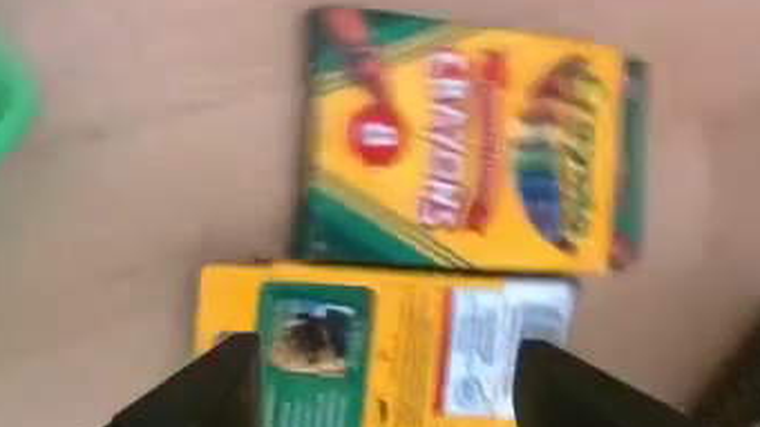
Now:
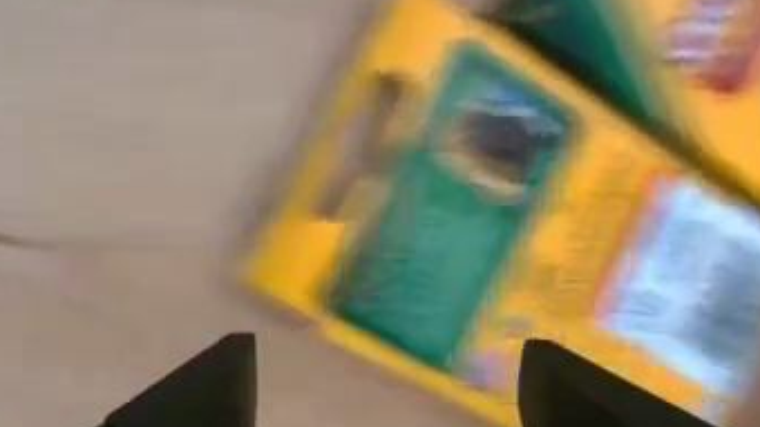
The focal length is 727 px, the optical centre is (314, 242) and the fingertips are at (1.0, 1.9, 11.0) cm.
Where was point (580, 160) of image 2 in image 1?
[380, 317]
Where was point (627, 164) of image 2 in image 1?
[420, 301]
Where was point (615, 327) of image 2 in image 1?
[450, 413]
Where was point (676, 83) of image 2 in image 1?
[435, 238]
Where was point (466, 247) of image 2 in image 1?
[326, 416]
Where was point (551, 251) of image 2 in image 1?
[381, 389]
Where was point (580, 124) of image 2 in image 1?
[372, 294]
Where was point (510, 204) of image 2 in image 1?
[346, 373]
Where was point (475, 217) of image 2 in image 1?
[324, 394]
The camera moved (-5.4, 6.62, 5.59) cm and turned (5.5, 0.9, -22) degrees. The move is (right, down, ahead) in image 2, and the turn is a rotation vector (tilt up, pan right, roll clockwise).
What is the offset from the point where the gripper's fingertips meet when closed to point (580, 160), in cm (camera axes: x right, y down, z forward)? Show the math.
Match in image 1: (380, 317)
Lens distortion: small
Without the rotation = (380, 317) rotated by (-5.5, -0.9, 22) degrees = (323, 404)
Disparity in x = 323 - 580 = -257 px
Pixels from centre = 323 - 314 = 9 px
Depth = (focal length * move right - pixels from centre * move ahead) / disparity = (727 * (-5.4) - 9 * 5.59) / (-257) = (-3925.8 - 50.31) / (-257) = -3976.11 / (-257) = 15.5 cm
Right of the camera = (x - centre x) * depth / focal length = (580 - 314) * 15.5 / 727 = 5.7 cm
Down from the camera = (y - centre y) * depth / focal length = (160 - 242) * 15.5 / 727 = -1.7 cm
Offset = (right, down, depth) - fingertips = (5.7, -1.7, 15.5) - (1.0, 1.9, 11.0) = (4.7, -3.6, 4.5) cm
Would the fingertips close on that exact spot? no
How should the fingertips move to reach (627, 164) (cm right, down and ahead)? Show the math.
Match in image 1: (420, 301)
Lens distortion: small
Without the rotation = (420, 301) rotated by (-5.5, -0.9, 22) degrees = (367, 404)
Disparity in x = 367 - 627 = -260 px
Pixels from centre = 367 - 314 = 53 px
Depth = (focal length * move right - pixels from centre * move ahead) / disparity = (727 * (-5.4) - 53 * 5.59) / (-260) = (-3925.8 - 296.27) / (-260) = -4222.07 / (-260) = 16.2 cm
Right of the camera = (x - centre x) * depth / focal length = (627 - 314) * 16.2 / 727 = 7.0 cm
Down from the camera = (y - centre y) * depth / focal length = (164 - 242) * 16.2 / 727 = -1.7 cm
Offset = (right, down, depth) - fingertips = (7.0, -1.7, 16.2) - (1.0, 1.9, 11.0) = (6.0, -3.6, 5.2) cm
Would the fingertips close on that exact spot? no
